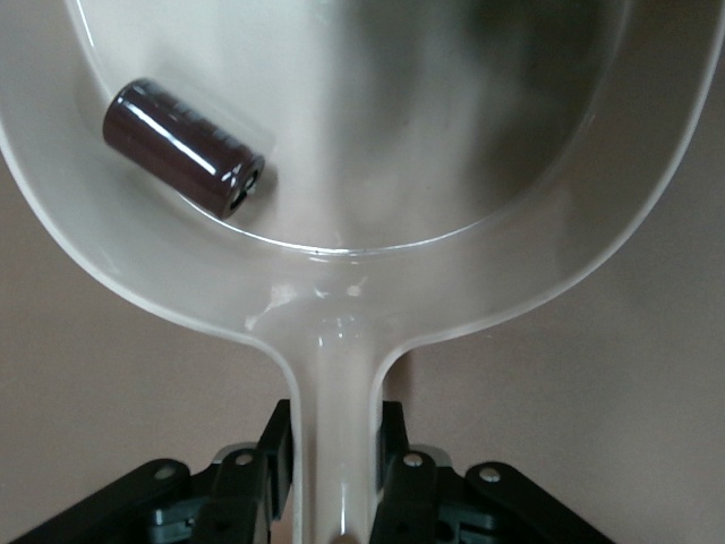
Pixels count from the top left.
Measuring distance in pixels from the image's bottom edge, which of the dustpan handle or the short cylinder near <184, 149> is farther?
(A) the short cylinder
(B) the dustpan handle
A
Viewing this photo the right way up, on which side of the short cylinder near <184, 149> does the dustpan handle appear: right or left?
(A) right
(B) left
A
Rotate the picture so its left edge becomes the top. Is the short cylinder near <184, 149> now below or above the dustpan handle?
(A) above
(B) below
A
